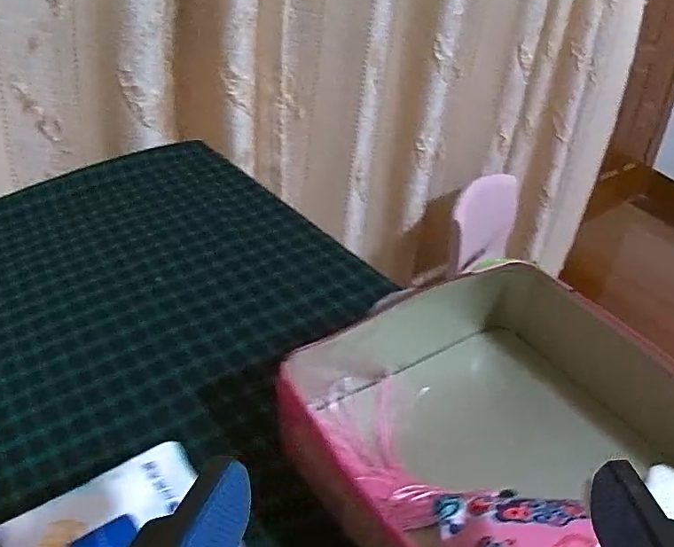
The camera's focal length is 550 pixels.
Q1. What's the range from the camera to the spot at pixel x=268, y=330?
(a) 343 mm
(b) 535 mm
A1. a

Q2. how much further back is the spot at pixel x=362, y=266 compared to the spot at pixel x=517, y=264
(a) 42 mm
(b) 85 mm
(c) 172 mm
A2. b

Q3. Is it the spot at pixel x=460, y=331 or the spot at pixel x=351, y=424 that's closer to the camera?
(a) the spot at pixel x=351, y=424
(b) the spot at pixel x=460, y=331
A3. a

Q4. Quick one: depth of the spot at pixel x=141, y=160?
(a) 1065 mm
(b) 746 mm
(c) 523 mm
(d) 366 mm
A4. c

Q5. How far away from the viewer does the spot at pixel x=642, y=465 sit?
(a) 262 mm
(b) 117 mm
(c) 392 mm
(d) 175 mm
A5. a

